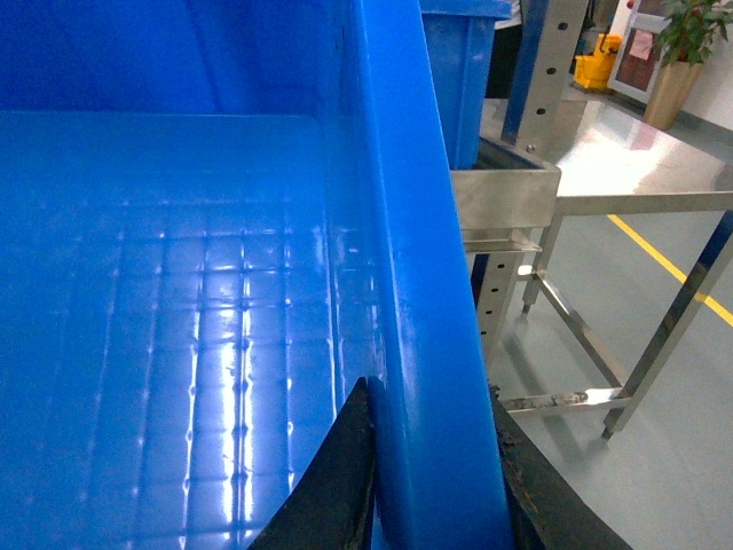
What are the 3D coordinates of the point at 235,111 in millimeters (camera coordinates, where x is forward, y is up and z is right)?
(287, 108, -87)

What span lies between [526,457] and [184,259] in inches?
8.52

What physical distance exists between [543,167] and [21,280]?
51.3 cm

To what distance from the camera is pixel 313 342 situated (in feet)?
0.749

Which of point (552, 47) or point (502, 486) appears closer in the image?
point (502, 486)

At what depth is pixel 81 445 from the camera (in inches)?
7.94

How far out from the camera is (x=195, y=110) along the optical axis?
0.936 ft

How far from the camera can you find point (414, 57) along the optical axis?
9.8cm

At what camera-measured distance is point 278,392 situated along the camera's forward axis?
0.216m

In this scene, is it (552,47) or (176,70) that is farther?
(552,47)

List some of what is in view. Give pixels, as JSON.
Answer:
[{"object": "steel table", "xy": [619, 159]}]

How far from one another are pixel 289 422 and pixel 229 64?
0.204m

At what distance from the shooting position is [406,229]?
0.267 feet

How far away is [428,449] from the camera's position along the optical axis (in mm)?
66

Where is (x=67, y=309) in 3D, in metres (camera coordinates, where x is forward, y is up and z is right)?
(0.227, -0.013, -0.153)

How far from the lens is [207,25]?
0.249 m

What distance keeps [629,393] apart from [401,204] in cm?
127.8
